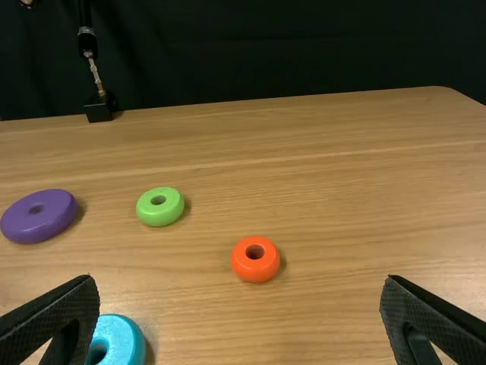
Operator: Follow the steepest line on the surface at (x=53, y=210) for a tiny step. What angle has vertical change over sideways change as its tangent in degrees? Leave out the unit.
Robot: 0
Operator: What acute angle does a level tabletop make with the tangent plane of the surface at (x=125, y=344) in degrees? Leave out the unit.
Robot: 0
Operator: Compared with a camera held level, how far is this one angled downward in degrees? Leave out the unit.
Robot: 37
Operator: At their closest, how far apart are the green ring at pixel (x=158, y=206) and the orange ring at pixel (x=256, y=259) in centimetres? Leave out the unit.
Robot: 8.4
